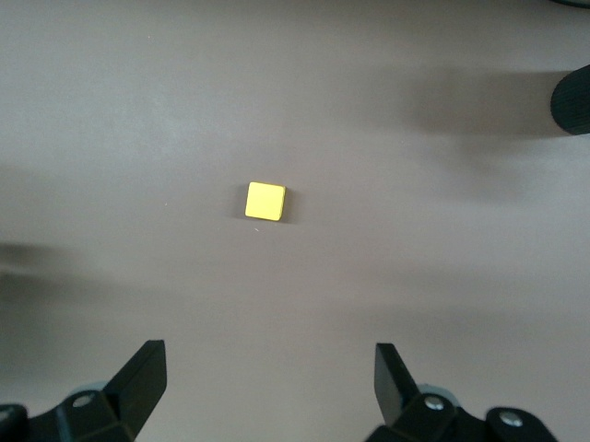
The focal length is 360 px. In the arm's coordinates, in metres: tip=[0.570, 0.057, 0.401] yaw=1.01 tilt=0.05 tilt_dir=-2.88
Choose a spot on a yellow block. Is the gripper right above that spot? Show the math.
Yellow block: pixel (265, 202)
Spot straight below the gripper: (296, 238)
Gap right in the picture ~ -0.044 m
Gap up in the picture ~ 0.059 m
Picture right, in the arm's axes = (cos(yaw), sin(yaw)) = (cos(1.01), sin(1.01)) = (0.532, 0.847)
Picture up, in the arm's axes = (-sin(yaw), cos(yaw)) = (-0.847, 0.532)
Move = gap right * picture right + gap up * picture up = -0.044 * (0.532, 0.847) + 0.059 * (-0.847, 0.532) = (-0.073, -0.006) m
New position = tip + move = (0.570, 0.057) + (-0.073, -0.006) = (0.497, 0.051) m
Distance to move = sqrt((-0.073)**2 + (-0.006)**2) = 0.073 m
Lined up (within 0.02 m)? 0.073 >= 0.02, so no
